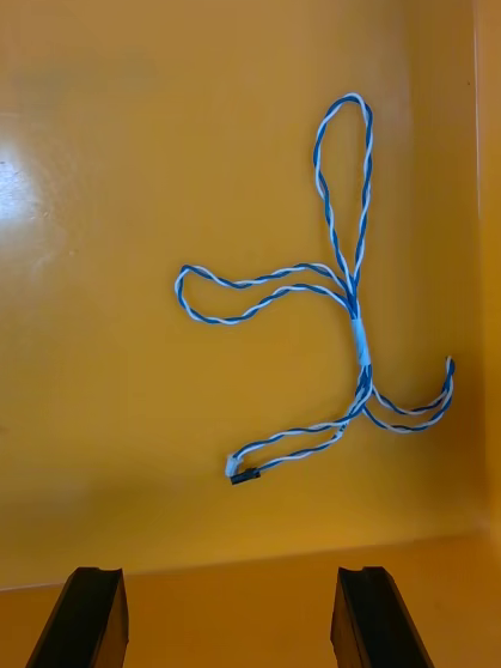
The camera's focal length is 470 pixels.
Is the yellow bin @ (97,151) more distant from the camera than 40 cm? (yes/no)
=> No.
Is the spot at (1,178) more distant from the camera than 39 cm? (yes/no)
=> No.
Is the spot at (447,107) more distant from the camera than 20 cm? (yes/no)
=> No.
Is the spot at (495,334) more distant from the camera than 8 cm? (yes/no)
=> Yes.
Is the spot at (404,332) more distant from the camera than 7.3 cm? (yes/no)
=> Yes.
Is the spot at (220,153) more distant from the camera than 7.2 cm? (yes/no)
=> Yes.
